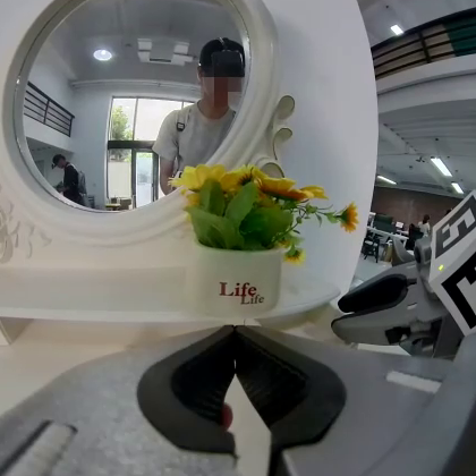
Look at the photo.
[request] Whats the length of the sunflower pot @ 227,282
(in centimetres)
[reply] 11.1 centimetres
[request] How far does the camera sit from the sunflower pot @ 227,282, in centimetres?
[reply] 17.4 centimetres
